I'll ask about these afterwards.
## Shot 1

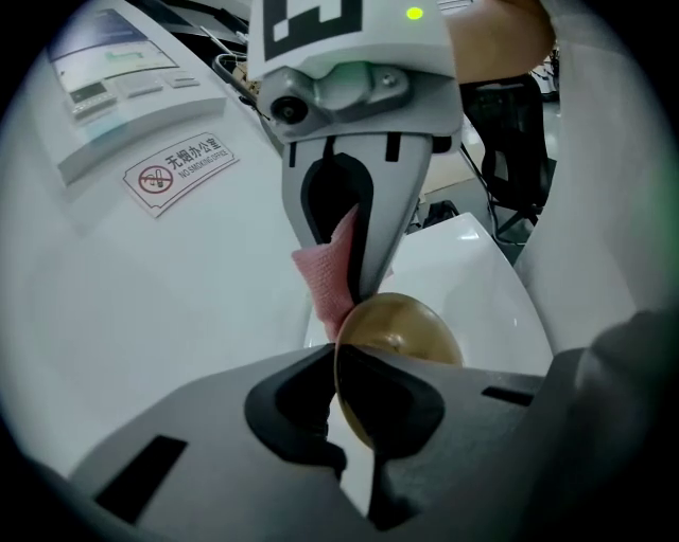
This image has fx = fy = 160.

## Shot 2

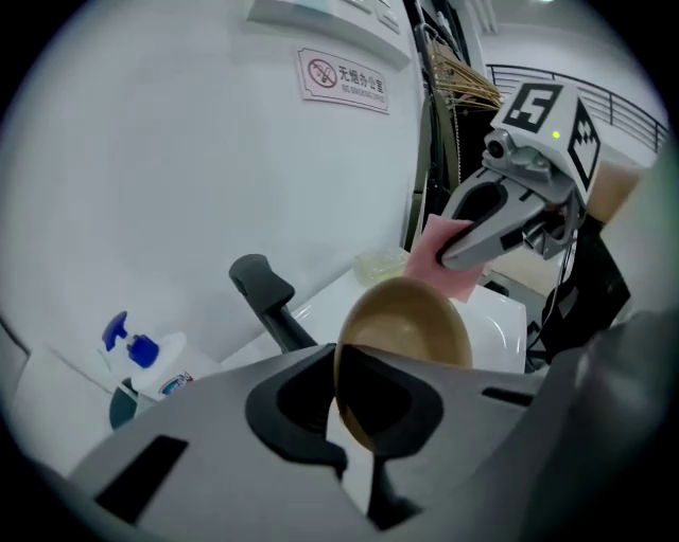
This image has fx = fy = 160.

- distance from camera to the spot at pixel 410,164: 43.3 centimetres.
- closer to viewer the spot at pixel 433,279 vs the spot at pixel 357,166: The spot at pixel 433,279.
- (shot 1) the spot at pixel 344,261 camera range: 8.9 centimetres.
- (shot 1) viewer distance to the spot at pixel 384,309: 13.2 centimetres.
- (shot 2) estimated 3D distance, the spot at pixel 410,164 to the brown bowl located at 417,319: 51.1 centimetres.
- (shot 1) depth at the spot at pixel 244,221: 31.3 centimetres.
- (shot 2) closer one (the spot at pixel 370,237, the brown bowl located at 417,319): The brown bowl located at 417,319.
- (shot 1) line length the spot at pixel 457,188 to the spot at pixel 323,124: 264.8 centimetres.
